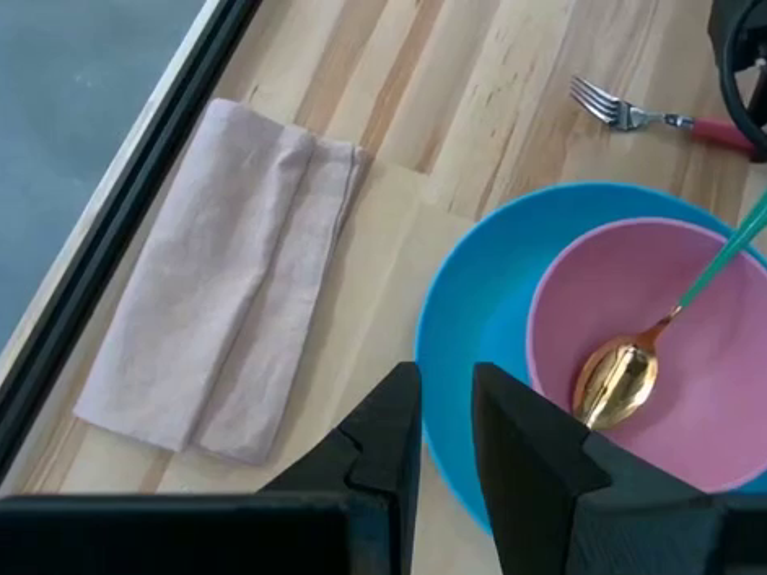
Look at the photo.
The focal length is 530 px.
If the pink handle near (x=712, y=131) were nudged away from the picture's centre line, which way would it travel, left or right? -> right
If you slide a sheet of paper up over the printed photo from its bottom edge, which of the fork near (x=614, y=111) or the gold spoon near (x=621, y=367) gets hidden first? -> the gold spoon
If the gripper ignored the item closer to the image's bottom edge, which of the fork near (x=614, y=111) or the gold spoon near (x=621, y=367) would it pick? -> the fork
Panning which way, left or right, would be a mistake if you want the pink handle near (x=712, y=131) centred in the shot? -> left
